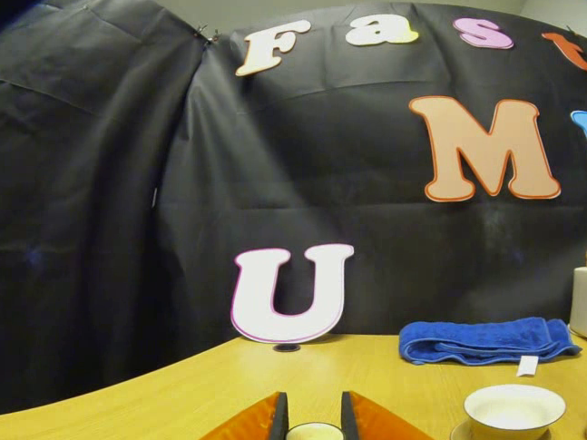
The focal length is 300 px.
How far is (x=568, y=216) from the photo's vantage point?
0.485 metres

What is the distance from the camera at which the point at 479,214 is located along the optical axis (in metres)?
0.598

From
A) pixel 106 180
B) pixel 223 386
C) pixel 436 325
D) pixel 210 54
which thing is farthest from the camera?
pixel 210 54

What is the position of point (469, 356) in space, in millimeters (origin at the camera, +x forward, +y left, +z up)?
(367, -293, -249)

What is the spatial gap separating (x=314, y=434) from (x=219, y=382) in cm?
34.8

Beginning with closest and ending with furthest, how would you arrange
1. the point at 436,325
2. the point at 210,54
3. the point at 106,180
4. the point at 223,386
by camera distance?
the point at 223,386 < the point at 436,325 < the point at 106,180 < the point at 210,54

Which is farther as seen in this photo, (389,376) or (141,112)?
(141,112)

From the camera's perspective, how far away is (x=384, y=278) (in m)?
0.682

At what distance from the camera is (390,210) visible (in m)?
0.702

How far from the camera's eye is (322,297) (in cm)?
68.7

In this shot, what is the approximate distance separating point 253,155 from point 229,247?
1.049 feet

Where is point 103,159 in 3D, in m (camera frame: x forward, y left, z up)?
(0.667, 0.522, 0.211)

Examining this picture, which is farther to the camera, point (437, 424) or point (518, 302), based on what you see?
point (518, 302)

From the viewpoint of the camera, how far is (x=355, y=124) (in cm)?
76.1

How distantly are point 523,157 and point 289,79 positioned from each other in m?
0.755

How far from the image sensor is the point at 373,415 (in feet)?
0.329

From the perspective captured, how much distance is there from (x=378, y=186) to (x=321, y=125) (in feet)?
0.883

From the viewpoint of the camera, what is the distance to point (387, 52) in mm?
760

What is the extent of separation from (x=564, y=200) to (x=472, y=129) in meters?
0.320

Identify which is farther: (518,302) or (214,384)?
(518,302)

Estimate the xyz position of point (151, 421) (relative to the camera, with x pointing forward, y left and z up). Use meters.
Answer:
(0.220, 0.170, -0.241)

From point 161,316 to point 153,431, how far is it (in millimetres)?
603

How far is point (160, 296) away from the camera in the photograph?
0.762 meters
